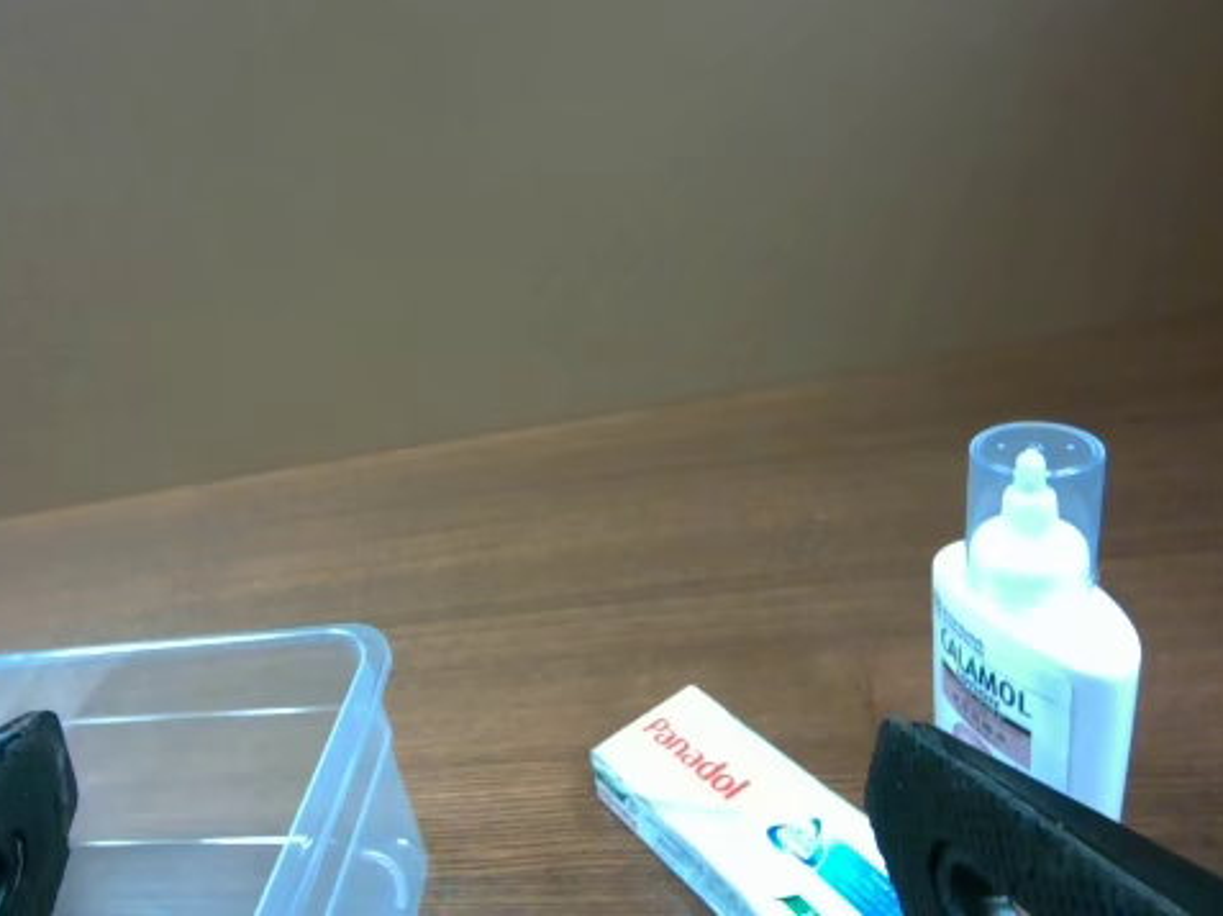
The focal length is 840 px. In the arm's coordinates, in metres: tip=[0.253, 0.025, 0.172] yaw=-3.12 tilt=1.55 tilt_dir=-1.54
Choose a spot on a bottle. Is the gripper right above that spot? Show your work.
Bottle: at (1039, 655)
Going straight down, the gripper lands: below the picture
Offset right in the picture ≈ 0.121 m
Offset up in the picture ≈ 0.098 m
Picture right, in the arm's axes = (cos(yaw), sin(yaw)) = (cos(-3.12), sin(-3.12)) = (-1.000, -0.022)
Picture up, in the arm's axes = (-sin(yaw), cos(yaw)) = (0.022, -1.000)
Move = offset right × picture right + offset up × picture up = 0.121 × (-1.000, -0.022) + 0.098 × (0.022, -1.000) = (-0.119, -0.101) m
Goal = tip + move = (0.253, 0.025) + (-0.119, -0.101) = (0.134, -0.076) m
Distance to move = √((-0.119)² + (-0.101)²) = 0.156 m
Lined up (within 0.02 m)? 0.156 ≥ 0.02, so no
